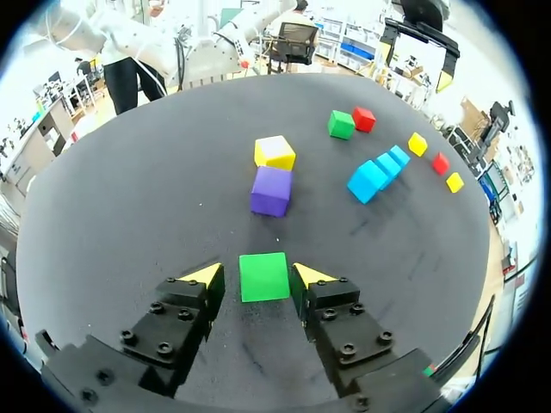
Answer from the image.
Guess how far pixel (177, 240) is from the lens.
approximately 0.141m
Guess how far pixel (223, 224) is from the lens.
approximately 0.154m
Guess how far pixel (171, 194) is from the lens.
approximately 0.165m
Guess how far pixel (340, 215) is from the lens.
approximately 0.168m
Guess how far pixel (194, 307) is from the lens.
approximately 0.063m
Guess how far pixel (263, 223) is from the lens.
approximately 0.158m
